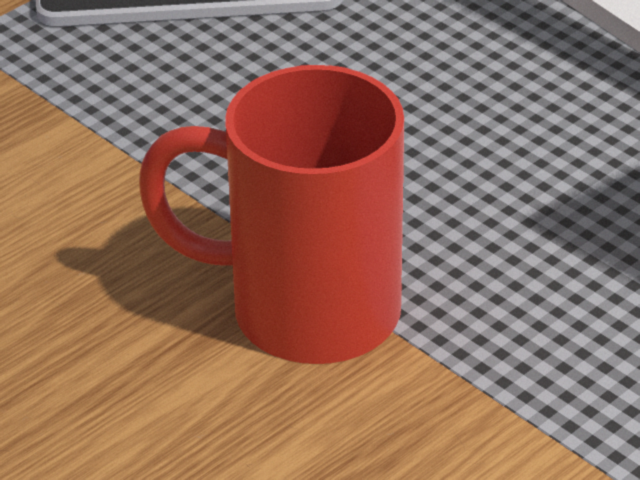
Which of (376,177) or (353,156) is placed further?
(353,156)

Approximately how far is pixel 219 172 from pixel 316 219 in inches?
5.74

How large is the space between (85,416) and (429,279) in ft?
0.501

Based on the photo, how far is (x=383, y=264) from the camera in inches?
32.44

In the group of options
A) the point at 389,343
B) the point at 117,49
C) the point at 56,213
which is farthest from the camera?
the point at 117,49

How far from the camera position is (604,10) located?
3.291 feet

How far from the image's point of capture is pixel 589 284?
87.5cm

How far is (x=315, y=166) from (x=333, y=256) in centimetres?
6.3

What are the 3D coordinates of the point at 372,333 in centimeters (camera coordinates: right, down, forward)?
(2.0, 3.6, 84.1)

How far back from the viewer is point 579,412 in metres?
0.820

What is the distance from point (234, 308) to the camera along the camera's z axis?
86.7 cm

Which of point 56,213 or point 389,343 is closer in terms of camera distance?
point 389,343

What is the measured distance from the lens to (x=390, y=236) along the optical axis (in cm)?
82.0

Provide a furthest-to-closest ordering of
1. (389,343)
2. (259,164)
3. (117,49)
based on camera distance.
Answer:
(117,49)
(389,343)
(259,164)

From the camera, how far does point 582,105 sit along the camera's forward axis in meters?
0.965

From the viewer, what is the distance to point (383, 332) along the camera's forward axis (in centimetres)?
84.7

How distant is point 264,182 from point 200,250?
74 mm

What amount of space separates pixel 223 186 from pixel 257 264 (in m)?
0.111

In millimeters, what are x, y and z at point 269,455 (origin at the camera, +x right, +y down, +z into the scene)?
(-19, 80, 805)

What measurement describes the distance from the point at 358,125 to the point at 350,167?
0.060 metres

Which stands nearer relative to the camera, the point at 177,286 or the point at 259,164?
the point at 259,164

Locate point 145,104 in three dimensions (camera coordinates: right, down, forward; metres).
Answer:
(-0.078, -0.060, 0.969)

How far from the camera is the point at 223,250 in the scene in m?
0.853
